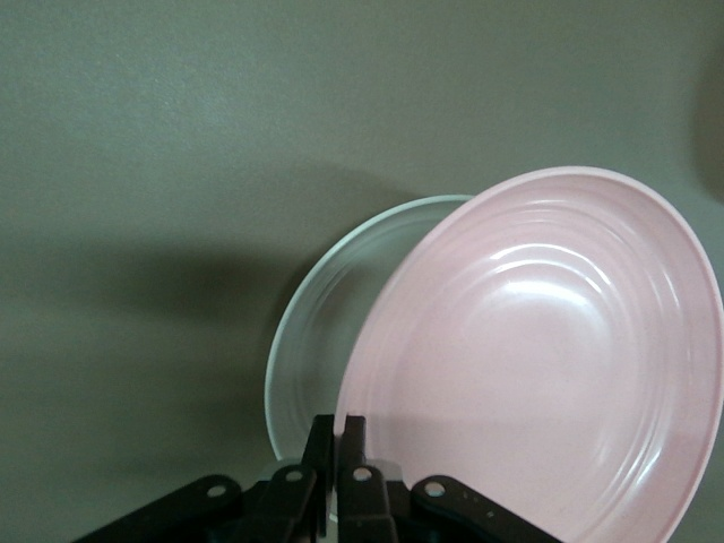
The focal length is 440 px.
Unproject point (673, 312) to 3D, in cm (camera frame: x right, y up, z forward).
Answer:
(13.7, -1.6, 19.3)

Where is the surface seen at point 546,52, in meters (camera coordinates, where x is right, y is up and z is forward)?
(0.106, 0.131, 0.254)

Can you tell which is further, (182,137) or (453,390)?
(182,137)

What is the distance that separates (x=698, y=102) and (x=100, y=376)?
1.327ft

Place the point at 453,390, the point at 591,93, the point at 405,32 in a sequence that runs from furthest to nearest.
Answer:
the point at 591,93
the point at 405,32
the point at 453,390

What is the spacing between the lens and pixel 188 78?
0.646ft

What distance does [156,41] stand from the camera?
19.0cm

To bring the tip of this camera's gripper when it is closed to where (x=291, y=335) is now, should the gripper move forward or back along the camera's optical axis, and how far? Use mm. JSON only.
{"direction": "forward", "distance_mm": 58}

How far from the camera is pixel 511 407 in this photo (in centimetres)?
18.3

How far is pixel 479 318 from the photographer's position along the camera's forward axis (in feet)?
0.56

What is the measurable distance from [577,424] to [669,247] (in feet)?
0.28

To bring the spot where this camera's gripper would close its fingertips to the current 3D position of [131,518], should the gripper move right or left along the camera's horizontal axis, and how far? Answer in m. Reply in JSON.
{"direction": "left", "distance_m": 0.043}

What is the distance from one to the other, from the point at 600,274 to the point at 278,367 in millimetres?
156

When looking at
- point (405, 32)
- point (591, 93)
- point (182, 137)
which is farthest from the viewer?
point (591, 93)

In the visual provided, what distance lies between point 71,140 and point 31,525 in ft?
0.61

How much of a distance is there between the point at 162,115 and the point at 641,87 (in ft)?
0.94

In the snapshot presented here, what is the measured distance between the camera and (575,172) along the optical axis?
0.16m

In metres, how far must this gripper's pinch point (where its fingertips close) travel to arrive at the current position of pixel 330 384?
0.08

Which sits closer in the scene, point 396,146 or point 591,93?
point 396,146

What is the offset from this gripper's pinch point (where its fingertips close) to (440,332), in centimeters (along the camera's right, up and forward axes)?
(3.9, 4.1, 0.4)

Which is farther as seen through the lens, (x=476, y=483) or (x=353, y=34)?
(x=353, y=34)

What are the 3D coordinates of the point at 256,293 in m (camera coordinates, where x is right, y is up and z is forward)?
(-0.057, -0.009, 0.227)

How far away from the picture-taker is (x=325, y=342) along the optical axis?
0.24 m

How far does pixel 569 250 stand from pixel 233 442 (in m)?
0.20

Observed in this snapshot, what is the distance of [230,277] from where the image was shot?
0.725 ft

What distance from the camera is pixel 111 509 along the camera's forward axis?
0.23 metres

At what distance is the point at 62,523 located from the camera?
0.716 feet
